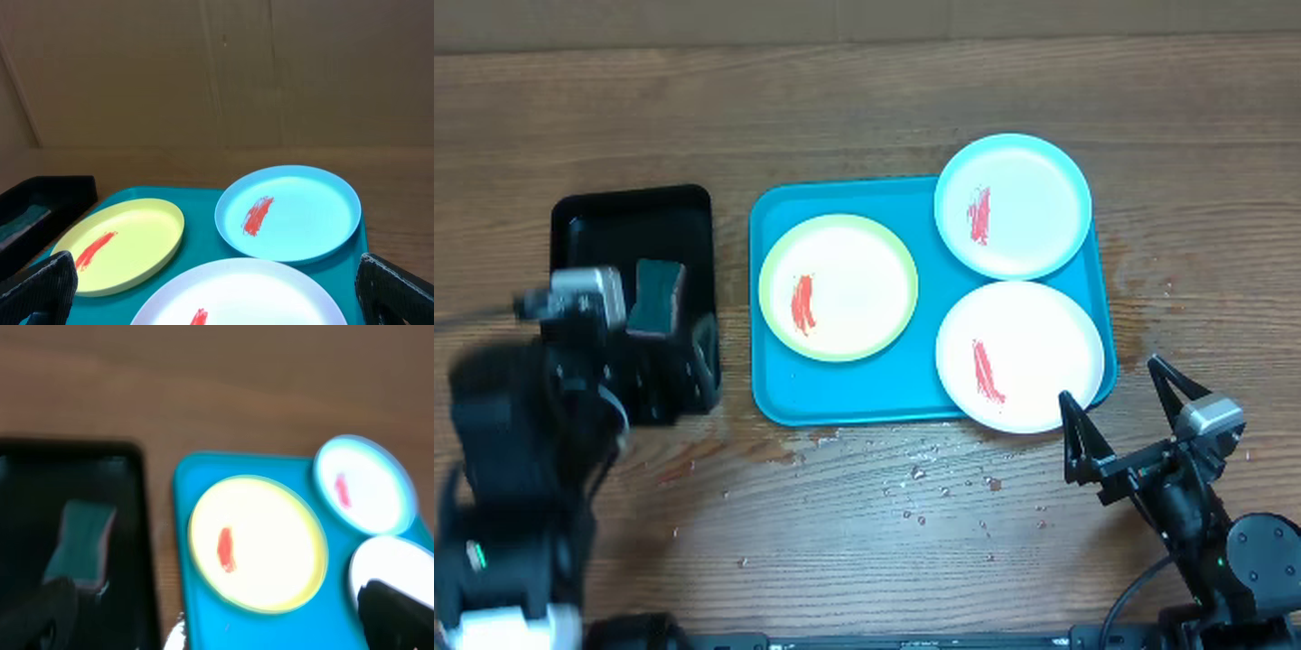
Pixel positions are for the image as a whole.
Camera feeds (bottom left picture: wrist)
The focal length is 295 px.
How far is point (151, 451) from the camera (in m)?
0.435
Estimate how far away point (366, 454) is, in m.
0.533
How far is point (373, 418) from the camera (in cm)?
66.7
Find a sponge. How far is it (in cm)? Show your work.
Location: (81, 546)
Edge pixels: (58, 540), (106, 548)
Apparent span = sqrt((106 - 58)^2 + (548 - 540)^2) = 49 px
Real span: about 4.9 cm
Distance from the camera = focal length * real span / apparent span = 295 * 4.9 / 49 = 29.5 cm
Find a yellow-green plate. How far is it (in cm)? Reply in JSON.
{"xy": [259, 542], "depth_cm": 39.1}
